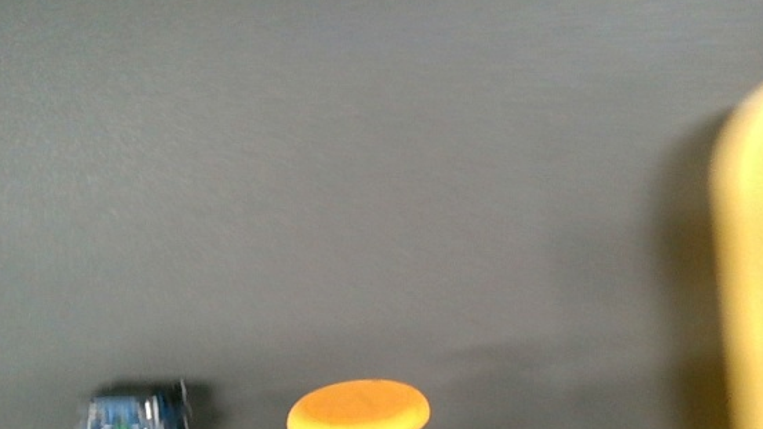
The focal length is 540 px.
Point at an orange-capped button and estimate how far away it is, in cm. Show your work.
Position in the image: (355, 421)
Endpoints: (287, 421), (427, 421)
Span in pixels = 427 - 287 = 140 px
Physical span ~ 3.7 cm
Depth = focal length * physical span / span in pixels = 540 * 3.7 / 140 = 14.3 cm
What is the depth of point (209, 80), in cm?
21.9
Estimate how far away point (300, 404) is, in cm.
15.0
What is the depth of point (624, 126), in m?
0.215
